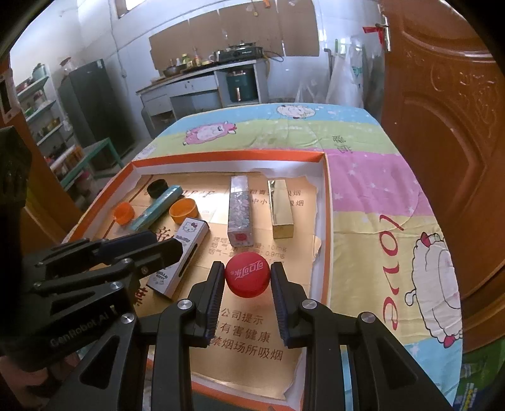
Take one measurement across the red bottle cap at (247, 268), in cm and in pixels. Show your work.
True size ≈ 3.1 cm
Edge pixels: (247, 251), (247, 298)
Size in the image = 298 − 251 = 47 px
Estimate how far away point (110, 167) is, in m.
1.99
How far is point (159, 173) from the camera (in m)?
0.28
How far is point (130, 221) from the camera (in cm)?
21.6
